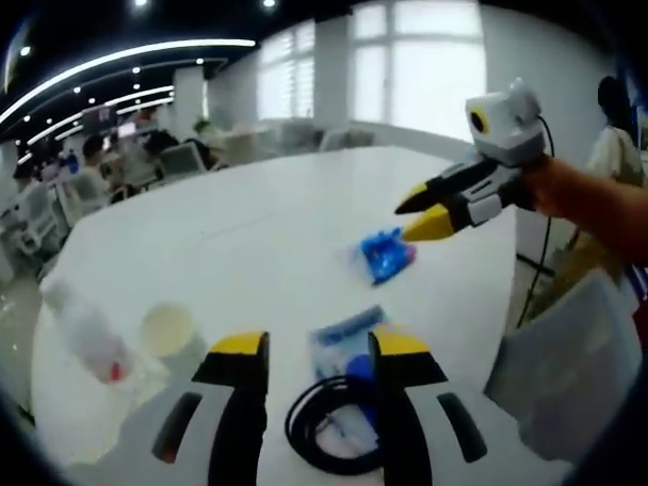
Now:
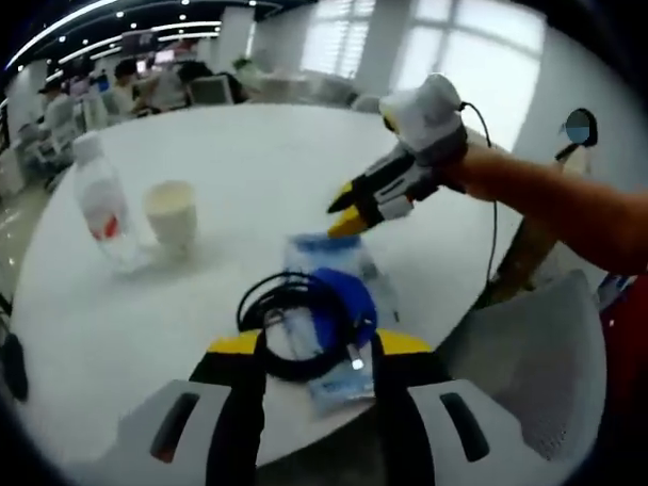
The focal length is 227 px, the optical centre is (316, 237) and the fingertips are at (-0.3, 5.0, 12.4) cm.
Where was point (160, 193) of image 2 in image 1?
[158, 327]
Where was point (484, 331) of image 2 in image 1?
[516, 359]
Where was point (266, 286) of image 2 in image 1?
[307, 396]
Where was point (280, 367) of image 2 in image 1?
[333, 463]
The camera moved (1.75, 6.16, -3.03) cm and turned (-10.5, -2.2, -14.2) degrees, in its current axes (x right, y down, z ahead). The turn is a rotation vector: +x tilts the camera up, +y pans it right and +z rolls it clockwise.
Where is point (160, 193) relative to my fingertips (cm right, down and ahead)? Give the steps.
Same point in image 1: (158, 327)
Lens distortion: too large to triangulate
Depth by eye ≈ 21.8 cm
Right of the camera ≈ -18.6 cm
Down from the camera ≈ -5.3 cm
Offset = (right, down, depth) - fingertips = (-18.6, -5.3, 21.8) - (-0.3, 5.0, 12.4) = (-18.3, -10.3, 9.4) cm
Between the fingers? no
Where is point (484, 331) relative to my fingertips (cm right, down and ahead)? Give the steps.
Same point in image 1: (516, 359)
Lens distortion: too large to triangulate
Depth by eye ≈ 21.6 cm
Right of the camera ≈ 21.9 cm
Down from the camera ≈ 12.3 cm
Offset = (right, down, depth) - fingertips = (21.9, 12.3, 21.6) - (-0.3, 5.0, 12.4) = (22.2, 7.3, 9.2) cm
Between the fingers? no
